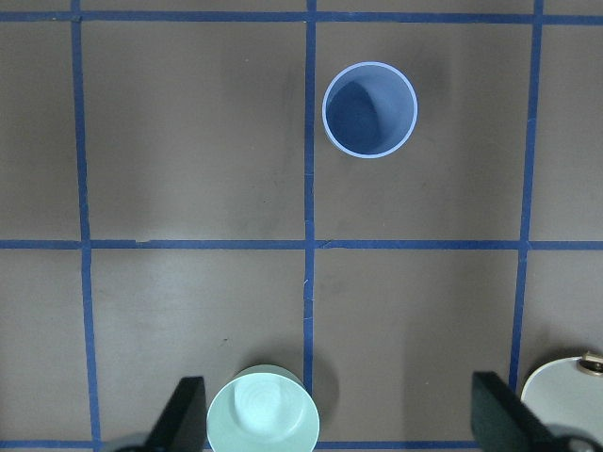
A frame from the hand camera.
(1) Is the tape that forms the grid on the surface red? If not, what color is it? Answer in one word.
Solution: Blue
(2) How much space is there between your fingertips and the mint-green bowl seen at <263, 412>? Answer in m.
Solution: 0.384 m away.
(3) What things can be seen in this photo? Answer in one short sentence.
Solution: A blue cup, a pale green round container, part of a white round object with a metallic knob, and dark gripper fingers are on or above a gray surface with taped lines.
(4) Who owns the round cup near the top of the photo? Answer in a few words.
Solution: Can't tell from the photo.
